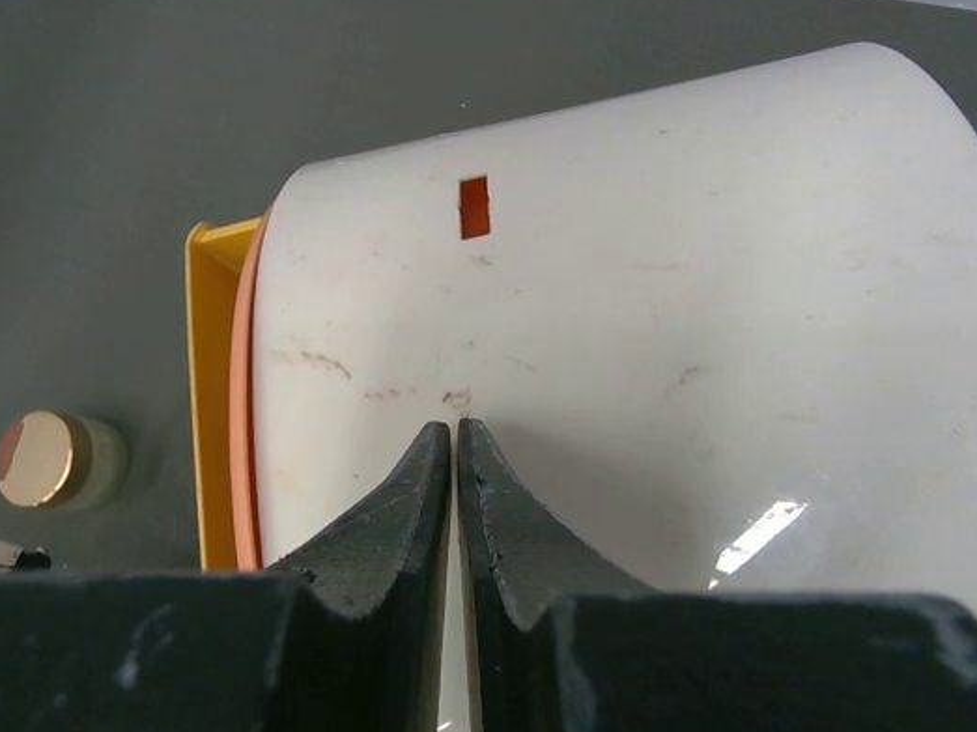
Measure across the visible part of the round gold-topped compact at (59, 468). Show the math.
True size ≈ 5.3 cm
Edge pixels: (54, 507), (67, 415)
Size in pixels = √((67 − 54)² + (507 − 415)²) = 93 px
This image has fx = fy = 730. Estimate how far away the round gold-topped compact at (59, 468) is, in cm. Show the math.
Distance from the camera = focal length × true size / size in pixels = 730 × 5.3 / 93 = 41.6 cm
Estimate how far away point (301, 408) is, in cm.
16.4
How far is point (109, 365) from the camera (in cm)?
47.4
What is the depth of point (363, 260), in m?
0.17
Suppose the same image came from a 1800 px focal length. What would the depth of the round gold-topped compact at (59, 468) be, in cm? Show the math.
Distance from the camera = focal length × true size / size in pixels = 1800 × 5.3 / 93 = 102.6 cm
